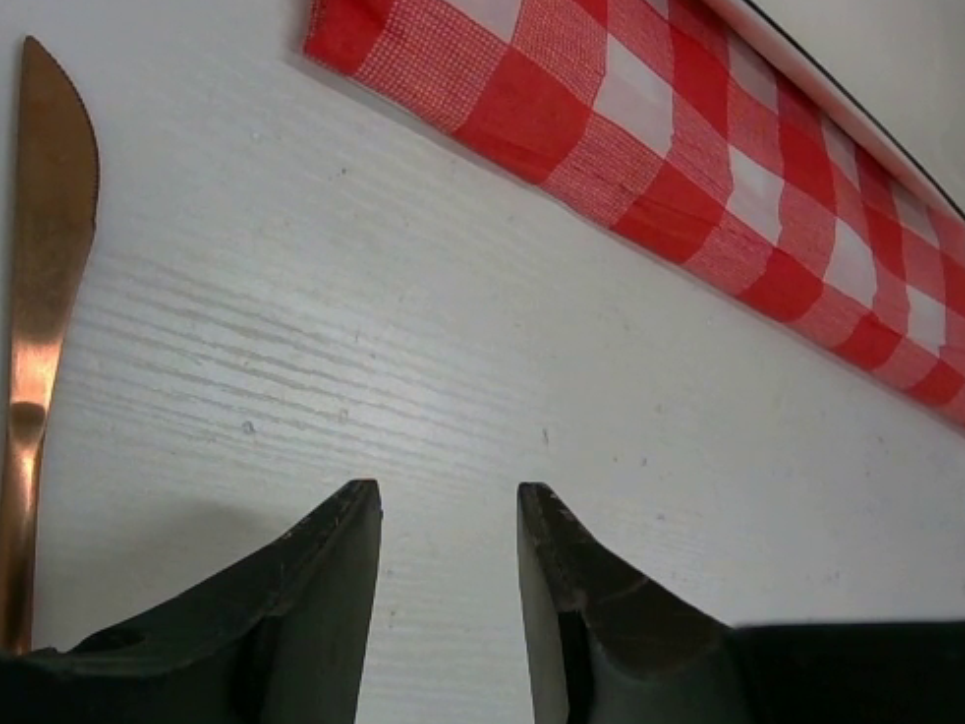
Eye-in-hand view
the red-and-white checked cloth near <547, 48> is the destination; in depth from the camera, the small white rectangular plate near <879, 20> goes closer
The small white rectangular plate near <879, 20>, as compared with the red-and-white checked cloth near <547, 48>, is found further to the right in the image.
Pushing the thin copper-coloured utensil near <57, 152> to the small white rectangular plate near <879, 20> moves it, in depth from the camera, farther
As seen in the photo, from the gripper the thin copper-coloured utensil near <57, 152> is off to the left.
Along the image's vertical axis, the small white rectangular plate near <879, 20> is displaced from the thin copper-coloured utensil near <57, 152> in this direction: up.
